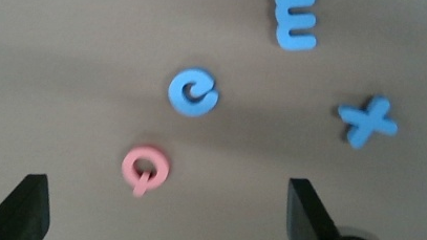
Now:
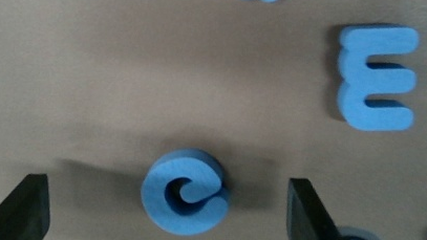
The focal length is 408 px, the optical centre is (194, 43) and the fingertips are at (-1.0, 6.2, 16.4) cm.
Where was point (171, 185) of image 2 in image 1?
[185, 87]
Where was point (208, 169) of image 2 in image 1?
[205, 76]
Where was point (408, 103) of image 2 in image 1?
[313, 33]
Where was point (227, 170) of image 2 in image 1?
[216, 77]
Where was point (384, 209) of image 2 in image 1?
[306, 95]
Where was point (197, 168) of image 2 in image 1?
[199, 76]
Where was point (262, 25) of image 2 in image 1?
out of view
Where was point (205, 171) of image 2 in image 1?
[204, 77]
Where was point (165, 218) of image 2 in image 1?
[182, 107]
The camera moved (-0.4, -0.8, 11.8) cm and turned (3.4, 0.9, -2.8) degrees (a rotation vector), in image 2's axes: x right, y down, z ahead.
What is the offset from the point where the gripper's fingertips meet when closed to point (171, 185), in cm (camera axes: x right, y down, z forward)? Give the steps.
Match in image 1: (185, 87)
Lens distortion: small
Without the rotation = (185, 87) rotated by (-3.4, -0.9, 2.8) degrees = (176, 111)
Disparity in y = 111 − 185 = -74 px
Pixels from centre = 111 − 43 = 68 px
Depth = (focal length × move down − pixels from centre × move ahead) / disparity = (408 × (-0.8) − 68 × 11.8) / (-74) = (-326.4 − 802.4) / (-74) = -1128.8 / (-74) = 15.3 cm
Right of the camera = (x − centre x) × depth / focal length = (171 − 194) × 15.3 / 408 = -0.9 cm
Down from the camera = (y − centre y) × depth / focal length = (185 − 43) × 15.3 / 408 = 5.3 cm
From the fingertips = (right, down, depth) − fingertips = (-0.9, 5.3, 15.3) − (-1.0, 6.2, 16.4) = (0.1, -0.9, -1.1) cm
Is that point where the fingertips would close? yes
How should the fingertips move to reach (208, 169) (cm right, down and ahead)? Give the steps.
Match in image 1: (205, 76)
Lens distortion: small
Without the rotation = (205, 76) rotated by (-3.4, -0.9, 2.8) degrees = (196, 101)
Disparity in y = 101 − 169 = -68 px
Pixels from centre = 101 − 43 = 58 px
Depth = (focal length × move down − pixels from centre × move ahead) / disparity = (408 × (-0.8) − 58 × 11.8) / (-68) = (-326.4 − 684.4) / (-68) = -1010.8 / (-68) = 14.9 cm
Right of the camera = (x − centre x) × depth / focal length = (208 − 194) × 14.9 / 408 = 0.5 cm
Down from the camera = (y − centre y) × depth / focal length = (169 − 43) × 14.9 / 408 = 4.6 cm
From the fingertips = (right, down, depth) − fingertips = (0.5, 4.6, 14.9) − (-1.0, 6.2, 16.4) = (1.5, -1.6, -1.5) cm
Is that point where the fingertips would close? maybe
